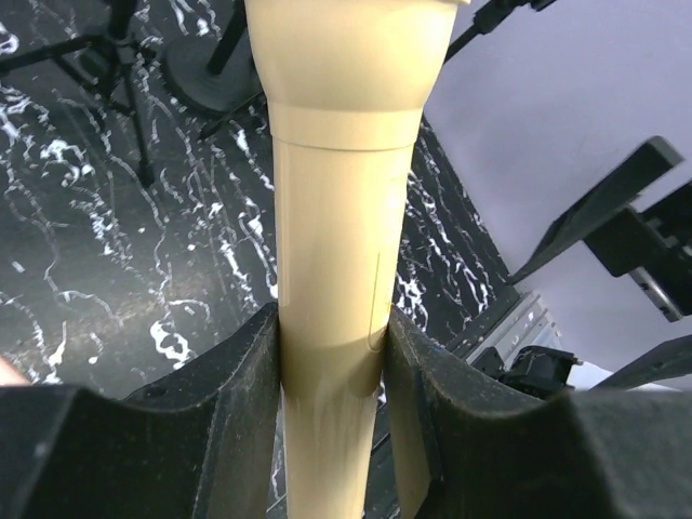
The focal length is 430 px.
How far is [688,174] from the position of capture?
55.7cm

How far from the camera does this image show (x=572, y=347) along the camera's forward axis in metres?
0.772

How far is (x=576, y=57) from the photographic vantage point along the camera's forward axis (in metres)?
0.600

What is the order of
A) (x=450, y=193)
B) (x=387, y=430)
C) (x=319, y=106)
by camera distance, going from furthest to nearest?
1. (x=450, y=193)
2. (x=387, y=430)
3. (x=319, y=106)

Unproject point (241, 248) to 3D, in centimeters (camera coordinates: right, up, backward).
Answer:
(-10.4, 1.6, -46.0)

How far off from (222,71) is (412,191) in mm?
325

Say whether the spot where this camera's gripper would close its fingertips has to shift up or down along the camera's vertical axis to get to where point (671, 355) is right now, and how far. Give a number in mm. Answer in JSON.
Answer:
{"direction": "down", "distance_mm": 38}

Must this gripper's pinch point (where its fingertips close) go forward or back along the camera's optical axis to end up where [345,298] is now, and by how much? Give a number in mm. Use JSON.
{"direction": "back", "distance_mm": 44}

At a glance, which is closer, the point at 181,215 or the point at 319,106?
the point at 319,106

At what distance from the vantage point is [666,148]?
241 millimetres

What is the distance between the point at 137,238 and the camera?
1.310 feet

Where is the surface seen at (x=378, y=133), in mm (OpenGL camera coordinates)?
(8, 27, -87)

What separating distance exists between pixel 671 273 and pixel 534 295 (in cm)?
51.1

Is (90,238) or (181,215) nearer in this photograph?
(90,238)

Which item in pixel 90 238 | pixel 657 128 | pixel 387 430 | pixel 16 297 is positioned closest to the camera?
pixel 16 297

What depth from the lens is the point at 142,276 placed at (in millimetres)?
391

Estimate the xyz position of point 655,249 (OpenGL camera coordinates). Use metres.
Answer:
(0.210, 0.009, -0.277)

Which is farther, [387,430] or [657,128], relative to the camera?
[657,128]

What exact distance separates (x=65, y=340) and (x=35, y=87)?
9.41 inches

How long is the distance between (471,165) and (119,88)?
1.873 ft

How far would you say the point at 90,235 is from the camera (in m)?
0.376

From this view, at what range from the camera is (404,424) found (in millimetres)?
95

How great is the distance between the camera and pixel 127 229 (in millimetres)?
397

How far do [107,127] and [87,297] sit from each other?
0.574 feet

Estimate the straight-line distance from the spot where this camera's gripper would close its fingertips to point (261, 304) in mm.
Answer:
314

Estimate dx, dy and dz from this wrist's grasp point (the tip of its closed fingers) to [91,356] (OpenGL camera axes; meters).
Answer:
(-0.202, -0.059, -0.198)

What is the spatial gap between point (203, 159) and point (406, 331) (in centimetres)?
41.3
